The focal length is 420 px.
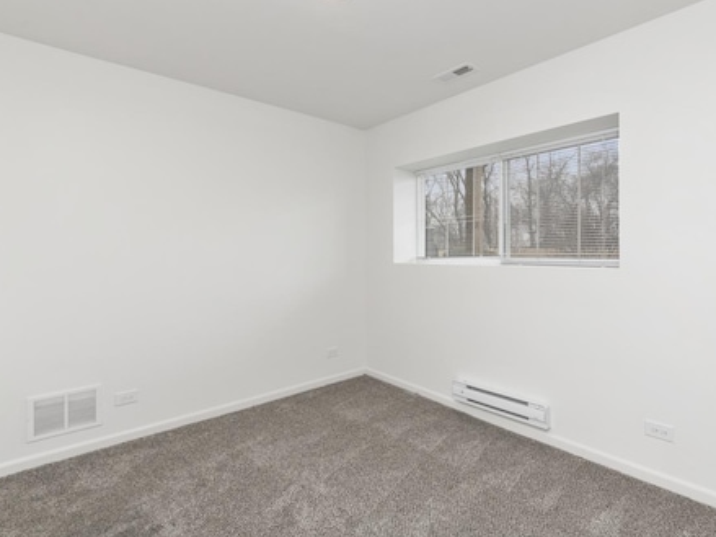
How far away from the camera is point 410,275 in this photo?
12.3 feet

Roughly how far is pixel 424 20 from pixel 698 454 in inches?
104

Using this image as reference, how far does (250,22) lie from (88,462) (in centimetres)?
273

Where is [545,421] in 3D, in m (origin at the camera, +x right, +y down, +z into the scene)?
(1.22, 1.00, 2.69)

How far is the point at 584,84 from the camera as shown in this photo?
246 cm

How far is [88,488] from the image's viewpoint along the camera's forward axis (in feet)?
7.57

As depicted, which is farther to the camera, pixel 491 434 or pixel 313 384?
pixel 313 384

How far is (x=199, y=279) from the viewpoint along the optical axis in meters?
3.17

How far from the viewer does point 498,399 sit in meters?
2.95

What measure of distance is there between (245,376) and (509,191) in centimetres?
257

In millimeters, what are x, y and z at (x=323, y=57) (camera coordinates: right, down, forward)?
(-213, -1345, 2653)

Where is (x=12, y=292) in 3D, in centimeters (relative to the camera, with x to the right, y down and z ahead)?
(-199, 14, 246)

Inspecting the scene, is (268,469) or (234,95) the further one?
(234,95)

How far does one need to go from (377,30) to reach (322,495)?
8.35 feet

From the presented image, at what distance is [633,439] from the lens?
232 centimetres

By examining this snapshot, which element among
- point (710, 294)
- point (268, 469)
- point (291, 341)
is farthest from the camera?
point (291, 341)

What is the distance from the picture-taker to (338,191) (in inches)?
158

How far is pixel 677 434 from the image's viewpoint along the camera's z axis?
84.4 inches

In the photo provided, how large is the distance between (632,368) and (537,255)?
0.98 metres

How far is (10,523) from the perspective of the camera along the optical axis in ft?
6.63

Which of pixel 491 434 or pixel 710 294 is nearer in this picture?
pixel 710 294

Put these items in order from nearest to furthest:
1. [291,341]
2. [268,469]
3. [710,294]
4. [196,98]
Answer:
[710,294], [268,469], [196,98], [291,341]

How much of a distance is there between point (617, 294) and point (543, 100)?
1307mm
